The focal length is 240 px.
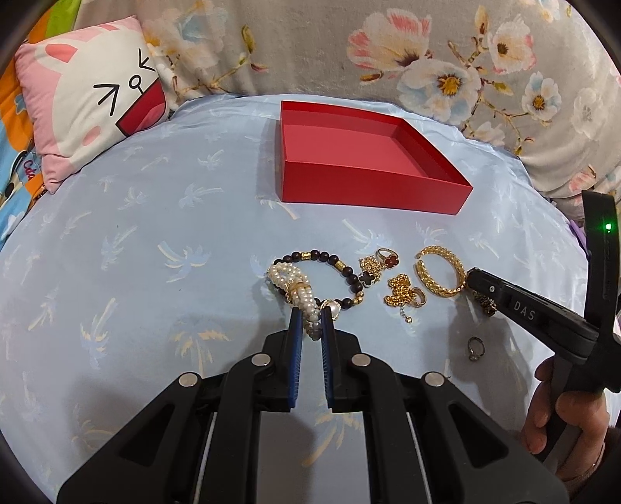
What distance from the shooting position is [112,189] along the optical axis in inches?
8.89

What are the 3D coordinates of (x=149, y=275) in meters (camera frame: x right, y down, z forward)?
(-0.131, 0.019, 0.162)

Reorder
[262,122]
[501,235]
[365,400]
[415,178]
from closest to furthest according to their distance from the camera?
[365,400] < [415,178] < [501,235] < [262,122]

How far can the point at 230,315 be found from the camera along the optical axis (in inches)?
6.11

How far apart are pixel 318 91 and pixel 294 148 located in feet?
0.910

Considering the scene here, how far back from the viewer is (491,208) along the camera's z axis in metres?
0.318

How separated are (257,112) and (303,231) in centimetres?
32.6

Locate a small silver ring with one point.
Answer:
(476, 347)

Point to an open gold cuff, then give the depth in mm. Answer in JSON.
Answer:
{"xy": [441, 271], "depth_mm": 211}

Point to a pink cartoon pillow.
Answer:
(97, 105)

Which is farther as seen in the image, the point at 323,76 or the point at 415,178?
the point at 323,76

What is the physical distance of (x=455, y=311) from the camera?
182 millimetres

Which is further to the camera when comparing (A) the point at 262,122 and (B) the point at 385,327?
(A) the point at 262,122

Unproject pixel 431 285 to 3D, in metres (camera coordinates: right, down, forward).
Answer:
(0.108, 0.030, 0.193)

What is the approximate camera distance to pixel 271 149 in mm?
326

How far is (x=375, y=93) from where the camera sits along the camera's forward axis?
0.469 meters

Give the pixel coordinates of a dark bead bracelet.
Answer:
(344,270)

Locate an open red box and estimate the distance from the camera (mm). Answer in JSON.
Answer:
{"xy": [373, 186], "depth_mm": 241}

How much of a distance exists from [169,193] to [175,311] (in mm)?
151

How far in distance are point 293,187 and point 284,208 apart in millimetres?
24

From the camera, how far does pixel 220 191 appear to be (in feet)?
0.801

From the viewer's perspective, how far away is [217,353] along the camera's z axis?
13.5cm
